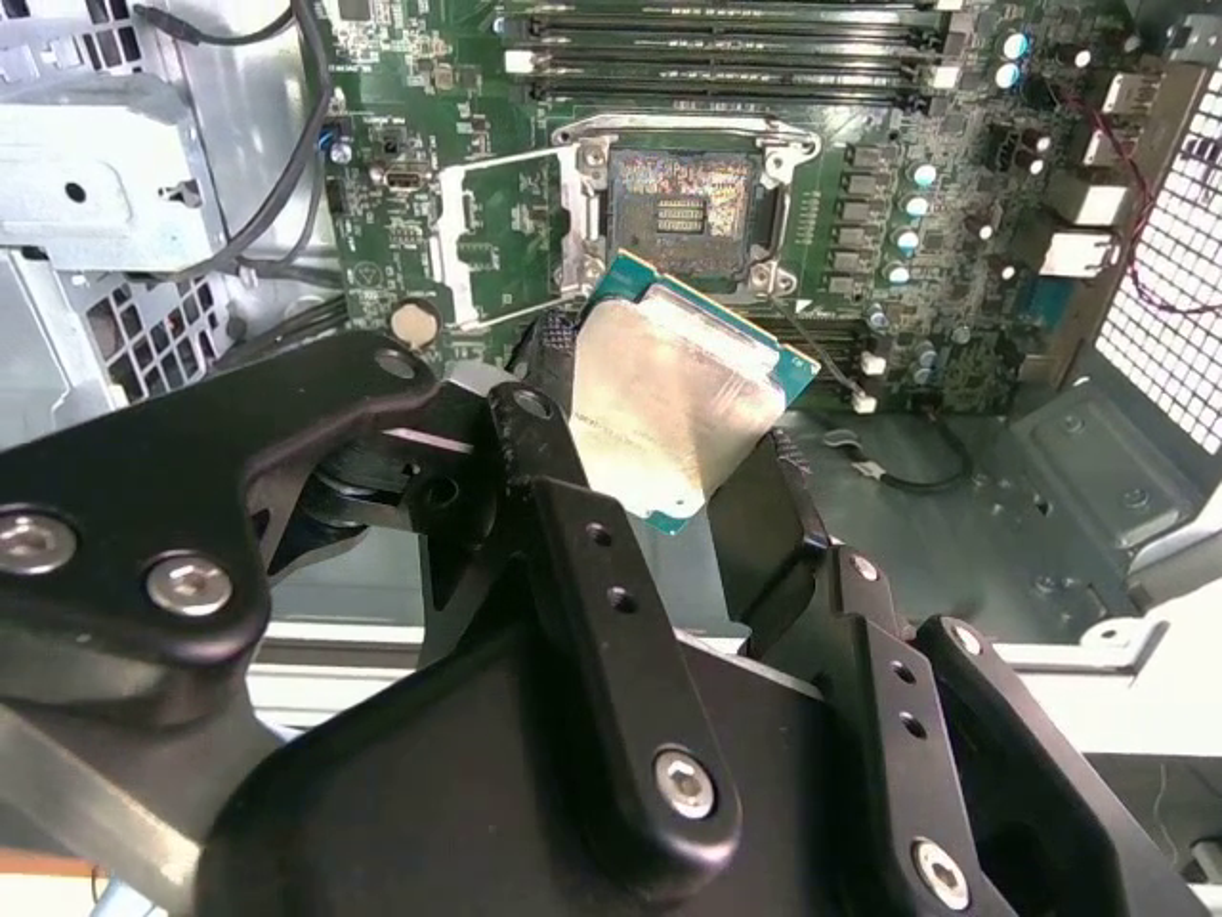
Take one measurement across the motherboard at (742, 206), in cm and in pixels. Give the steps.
Real span ~ 29.9 cm
Edge pixels: (331, 206), (1121, 206)
Span in pixels = 1121 - 331 = 790 px
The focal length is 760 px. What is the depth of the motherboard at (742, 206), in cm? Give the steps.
Depth = focal length * real span / span in pixels = 760 * 29.9 / 790 = 28.8 cm
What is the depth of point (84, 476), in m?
0.067
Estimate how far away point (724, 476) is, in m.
0.149
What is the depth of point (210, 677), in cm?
6.0
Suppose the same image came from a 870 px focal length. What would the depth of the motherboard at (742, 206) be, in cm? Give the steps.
Depth = focal length * real span / span in pixels = 870 * 29.9 / 790 = 32.9 cm
